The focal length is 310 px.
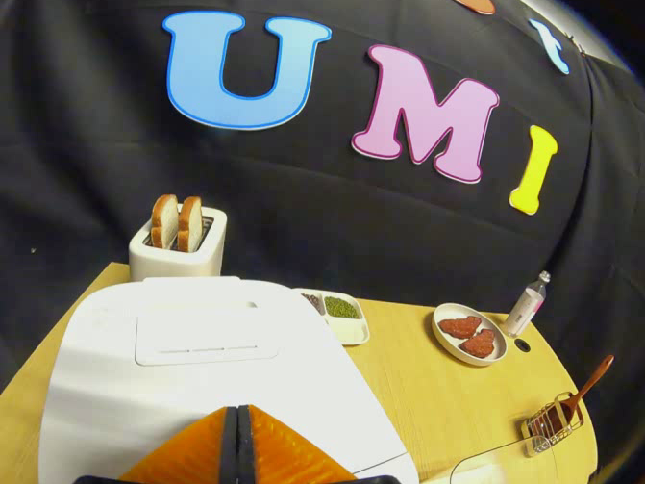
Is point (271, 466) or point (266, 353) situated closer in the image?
point (271, 466)

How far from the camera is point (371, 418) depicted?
0.179 meters

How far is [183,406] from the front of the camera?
0.154 metres

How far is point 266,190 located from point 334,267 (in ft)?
0.871

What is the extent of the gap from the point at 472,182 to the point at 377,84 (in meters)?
0.355

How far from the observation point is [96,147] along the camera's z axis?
47.1cm

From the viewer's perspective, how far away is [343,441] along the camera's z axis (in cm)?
15.5

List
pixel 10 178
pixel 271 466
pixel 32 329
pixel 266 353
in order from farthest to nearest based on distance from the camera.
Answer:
pixel 32 329
pixel 10 178
pixel 266 353
pixel 271 466

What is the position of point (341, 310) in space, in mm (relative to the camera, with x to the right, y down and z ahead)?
(43, 155, 616)

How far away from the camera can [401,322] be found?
25.77 inches

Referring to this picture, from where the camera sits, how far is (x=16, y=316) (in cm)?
47.6

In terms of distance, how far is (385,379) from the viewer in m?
0.475

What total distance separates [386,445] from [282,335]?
5.50 inches

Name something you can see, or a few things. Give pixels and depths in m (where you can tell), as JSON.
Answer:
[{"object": "white rice cooker", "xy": [193, 369], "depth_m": 0.190}, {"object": "wire chopstick holder", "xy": [548, 424]}, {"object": "wooden spoon", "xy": [602, 369]}]

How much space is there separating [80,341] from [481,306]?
3.464 feet

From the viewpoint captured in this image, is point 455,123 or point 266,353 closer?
point 266,353

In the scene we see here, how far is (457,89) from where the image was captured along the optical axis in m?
0.591

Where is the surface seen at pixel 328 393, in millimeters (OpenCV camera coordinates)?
(10, 120, 196)
